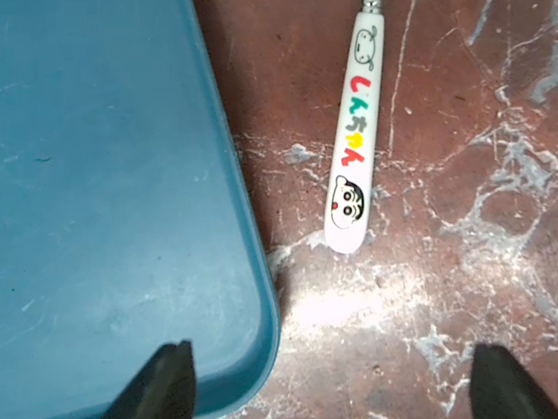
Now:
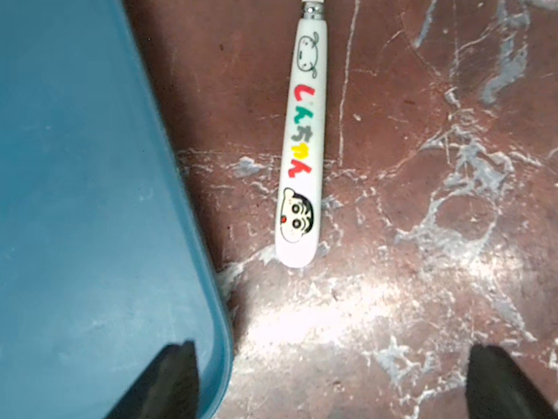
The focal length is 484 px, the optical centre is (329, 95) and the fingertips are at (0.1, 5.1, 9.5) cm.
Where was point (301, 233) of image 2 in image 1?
[352, 220]
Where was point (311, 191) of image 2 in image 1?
[362, 180]
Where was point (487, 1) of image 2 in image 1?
[541, 3]
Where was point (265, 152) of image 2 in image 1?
[317, 140]
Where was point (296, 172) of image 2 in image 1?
[349, 160]
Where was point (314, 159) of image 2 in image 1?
[366, 150]
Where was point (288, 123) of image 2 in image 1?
[343, 113]
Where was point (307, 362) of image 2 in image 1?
[348, 345]
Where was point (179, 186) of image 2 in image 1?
[236, 169]
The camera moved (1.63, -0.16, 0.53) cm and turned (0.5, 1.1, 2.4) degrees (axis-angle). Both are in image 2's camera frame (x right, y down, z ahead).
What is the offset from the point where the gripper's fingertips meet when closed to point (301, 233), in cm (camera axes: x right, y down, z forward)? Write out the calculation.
In image 1: (352, 220)
Lens distortion: small
Corrected for the turn = (352, 220) rotated by (-0.5, -1.1, -2.4) degrees = (348, 224)
Shift in x = 348 - 301 = 47 px
Pixels from centre = 348 - 329 = 19 px
Depth = (focal length * move right - pixels from centre * move ahead) / shift = (484 * 1.63 - 19 * 0.53) / 47 = (788.92 - 10.07) / 47 = 778.85 / 47 = 16.6 cm
Right of the camera: about -0.9 cm
Down from the camera: about 4.4 cm
Offset = (right, down, depth) - fingertips = (-0.9, 4.4, 16.6) - (0.1, 5.1, 9.5) = (-1.0, -0.7, 7.1) cm
Would closing now pinch that exact spot? no
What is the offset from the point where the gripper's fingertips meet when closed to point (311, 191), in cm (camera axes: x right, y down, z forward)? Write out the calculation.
In image 1: (362, 180)
Lens distortion: small
Corrected for the turn = (362, 180) rotated by (-0.5, -1.1, -2.4) degrees = (356, 183)
Shift in x = 356 - 311 = 45 px
Pixels from centre = 356 - 329 = 27 px
Depth = (focal length * move right - pixels from centre * move ahead) / shift = (484 * 1.63 - 27 * 0.53) / 45 = (788.92 - 14.31) / 45 = 774.61 / 45 = 17.2 cm
Right of the camera: about -0.6 cm
Down from the camera: about 3.2 cm
Offset = (right, down, depth) - fingertips = (-0.6, 3.2, 17.2) - (0.1, 5.1, 9.5) = (-0.7, -1.9, 7.7) cm
Would closing now pinch that exact spot? no
